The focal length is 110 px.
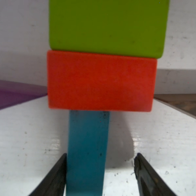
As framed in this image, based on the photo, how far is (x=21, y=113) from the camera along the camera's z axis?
3.54 inches

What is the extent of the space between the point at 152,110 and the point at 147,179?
49 millimetres

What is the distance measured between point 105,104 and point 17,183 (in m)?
0.108

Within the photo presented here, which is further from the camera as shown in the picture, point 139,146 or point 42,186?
point 139,146

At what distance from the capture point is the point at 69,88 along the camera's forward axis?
0.059 metres

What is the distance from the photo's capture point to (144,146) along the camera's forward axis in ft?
0.330

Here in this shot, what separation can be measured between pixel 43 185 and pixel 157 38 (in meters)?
0.099

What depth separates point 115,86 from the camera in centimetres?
6.0

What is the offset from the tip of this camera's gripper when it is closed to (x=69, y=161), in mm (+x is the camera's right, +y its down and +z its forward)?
(-24, -5, -13)

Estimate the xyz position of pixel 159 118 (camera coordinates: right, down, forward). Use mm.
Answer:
(55, 17, 96)

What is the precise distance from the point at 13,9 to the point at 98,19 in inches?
2.59

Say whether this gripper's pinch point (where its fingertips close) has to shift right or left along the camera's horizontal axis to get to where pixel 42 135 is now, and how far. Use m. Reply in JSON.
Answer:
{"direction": "left", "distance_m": 0.049}

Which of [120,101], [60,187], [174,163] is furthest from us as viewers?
[174,163]

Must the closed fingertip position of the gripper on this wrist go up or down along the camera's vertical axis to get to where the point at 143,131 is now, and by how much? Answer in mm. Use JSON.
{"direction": "up", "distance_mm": 21}

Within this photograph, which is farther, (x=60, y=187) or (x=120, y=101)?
(x=60, y=187)

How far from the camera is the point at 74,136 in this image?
0.079m

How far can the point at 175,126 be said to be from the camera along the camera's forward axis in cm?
9.8

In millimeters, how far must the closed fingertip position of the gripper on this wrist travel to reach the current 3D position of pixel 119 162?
19

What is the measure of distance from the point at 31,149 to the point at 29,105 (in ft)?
0.117

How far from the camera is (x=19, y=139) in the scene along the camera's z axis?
94 mm

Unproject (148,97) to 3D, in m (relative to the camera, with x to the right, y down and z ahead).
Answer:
(0.029, 0.000, 0.062)

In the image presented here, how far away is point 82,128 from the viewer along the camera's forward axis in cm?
7.8

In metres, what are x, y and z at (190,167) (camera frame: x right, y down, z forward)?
(0.092, 0.065, 0.107)

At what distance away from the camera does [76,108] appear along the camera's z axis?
0.062 m

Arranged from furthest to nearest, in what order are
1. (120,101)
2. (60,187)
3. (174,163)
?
(174,163), (60,187), (120,101)

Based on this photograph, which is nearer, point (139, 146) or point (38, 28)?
point (38, 28)
